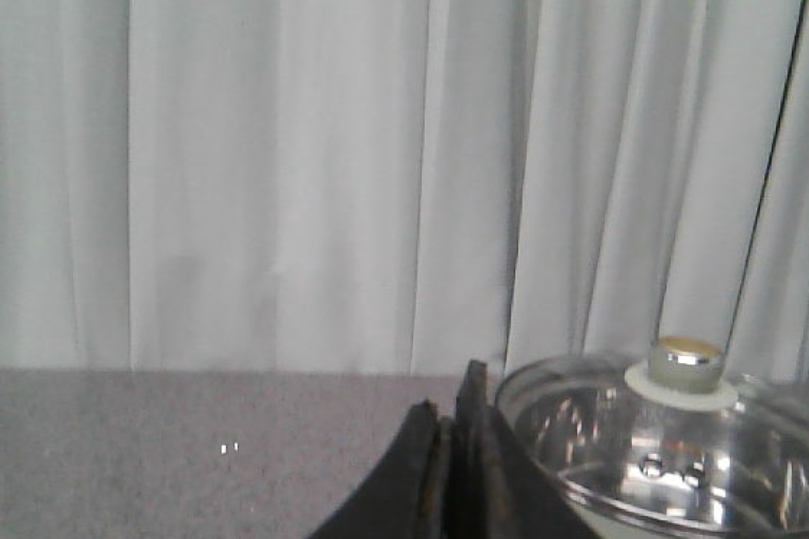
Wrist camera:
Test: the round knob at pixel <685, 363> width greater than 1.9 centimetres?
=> yes
